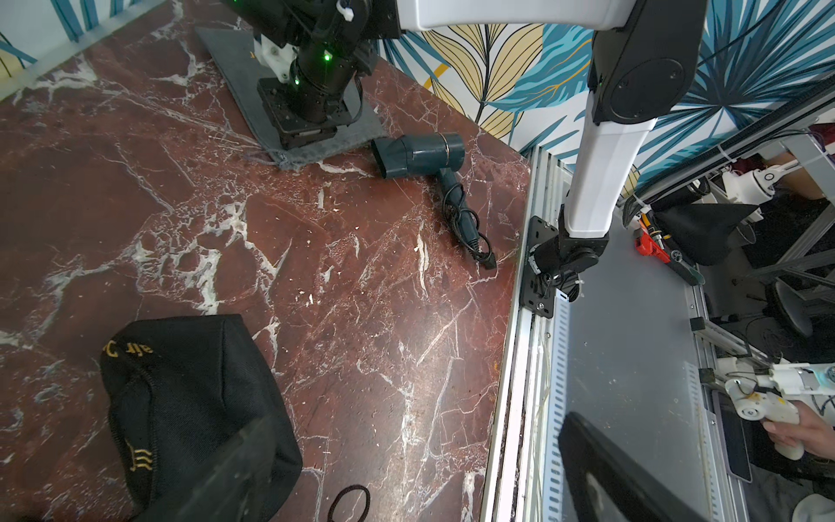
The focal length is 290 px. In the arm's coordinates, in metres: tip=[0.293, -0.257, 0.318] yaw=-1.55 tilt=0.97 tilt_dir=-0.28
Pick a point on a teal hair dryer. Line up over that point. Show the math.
Teal hair dryer: pixel (420, 151)
Where the gripper would land: (316, 411)
Offset right in the picture: about 0.110 m
Offset up in the picture: about 0.360 m
Picture right, in the arm's axes = (cos(yaw), sin(yaw)) = (cos(-1.55), sin(-1.55)) = (0.021, -1.000)
Picture up, in the arm's axes = (-sin(yaw), cos(yaw)) = (1.000, 0.021)
Move = offset right * picture right + offset up * picture up = 0.110 * (0.021, -1.000) + 0.360 * (1.000, 0.021) = (0.362, -0.102) m
New position = tip + move = (0.293, -0.257) + (0.362, -0.102) = (0.655, -0.359) m
Distance to move = sqrt(0.362^2 + (-0.102)^2) = 0.376 m
Lined up before the move (within 0.02 m)? 0.376 >= 0.02, so no
